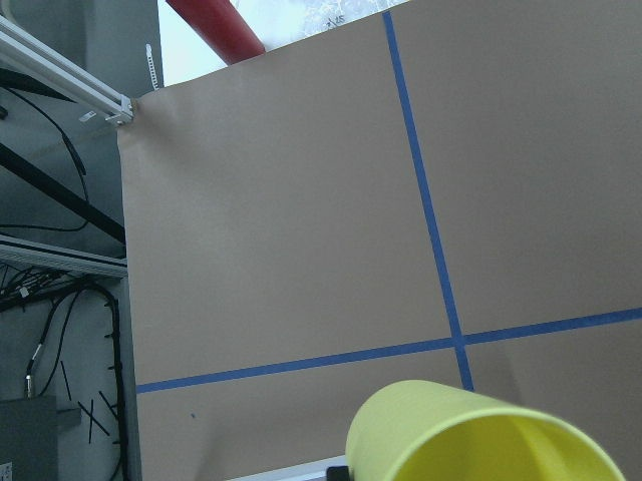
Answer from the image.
Operator: Which is farther away in this picture, pixel column 592, row 181 or pixel column 270, row 138?
Robot: Pixel column 270, row 138
Operator: So how far away from us is pixel column 234, row 394 in this picture in centimeters?
Robot: About 54.5 centimetres
Operator: Of pixel column 573, row 118 and pixel column 217, row 209, is the latter farther from the camera?
Robot: Yep
Operator: I'd like the distance from the camera to pixel column 110, row 238. I need it in centimeters.
Robot: About 168.9 centimetres
Operator: Estimate the real-world distance between pixel column 403, row 440 and pixel column 270, row 138. I need it in centimeters.
Robot: About 49.0 centimetres
Operator: Compute the depth of pixel column 403, row 440 in camera coordinates. I need it in centimeters.
Robot: About 15.1 centimetres
Operator: how far pixel column 573, row 118 from pixel column 592, row 181
I need it in centimeters.
Robot: About 7.0 centimetres
